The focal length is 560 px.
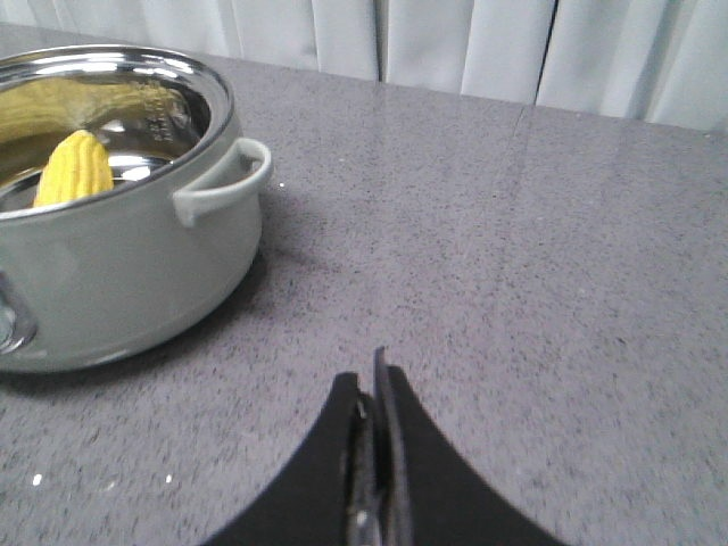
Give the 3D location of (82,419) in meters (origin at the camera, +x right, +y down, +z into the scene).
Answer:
(-0.170, 0.097, 0.345)

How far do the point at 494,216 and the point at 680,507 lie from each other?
27.1cm

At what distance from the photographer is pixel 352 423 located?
90 millimetres

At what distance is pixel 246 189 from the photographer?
31.9cm

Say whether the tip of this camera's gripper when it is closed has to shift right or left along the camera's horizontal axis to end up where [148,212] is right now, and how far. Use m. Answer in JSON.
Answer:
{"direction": "left", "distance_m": 0.118}

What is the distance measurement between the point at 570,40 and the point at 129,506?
0.608 m

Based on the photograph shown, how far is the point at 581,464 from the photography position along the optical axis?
0.323 m

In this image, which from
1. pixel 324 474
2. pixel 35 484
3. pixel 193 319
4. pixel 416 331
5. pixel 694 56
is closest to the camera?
pixel 324 474

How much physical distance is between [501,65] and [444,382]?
0.448m

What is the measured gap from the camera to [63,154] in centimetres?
39.9

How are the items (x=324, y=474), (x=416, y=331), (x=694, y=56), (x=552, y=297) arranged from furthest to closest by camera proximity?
(x=694, y=56) → (x=552, y=297) → (x=416, y=331) → (x=324, y=474)

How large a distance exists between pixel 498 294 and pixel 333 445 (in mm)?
362

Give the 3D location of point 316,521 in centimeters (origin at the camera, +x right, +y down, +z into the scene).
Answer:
(-0.5, 3.0, 6.6)

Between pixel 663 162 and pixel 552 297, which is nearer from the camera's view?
pixel 552 297

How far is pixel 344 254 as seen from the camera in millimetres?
465

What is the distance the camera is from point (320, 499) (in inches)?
2.77

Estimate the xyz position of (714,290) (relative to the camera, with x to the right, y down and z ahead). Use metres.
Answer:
(0.271, 0.024, 0.432)

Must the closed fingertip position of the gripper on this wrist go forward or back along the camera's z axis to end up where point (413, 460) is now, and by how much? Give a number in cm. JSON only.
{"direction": "back", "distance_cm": 3.7}

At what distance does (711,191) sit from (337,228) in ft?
1.173

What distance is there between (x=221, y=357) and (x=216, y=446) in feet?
0.218

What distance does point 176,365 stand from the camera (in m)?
0.375

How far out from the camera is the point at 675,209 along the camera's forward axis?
51.4cm

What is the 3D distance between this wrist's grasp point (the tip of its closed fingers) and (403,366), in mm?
262

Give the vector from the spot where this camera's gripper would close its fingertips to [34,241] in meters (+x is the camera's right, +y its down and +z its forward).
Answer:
(-0.166, -0.041, 0.166)

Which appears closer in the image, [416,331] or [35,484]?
[35,484]

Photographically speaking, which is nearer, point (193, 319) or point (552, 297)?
point (193, 319)

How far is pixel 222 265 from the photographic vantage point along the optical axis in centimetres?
37.1
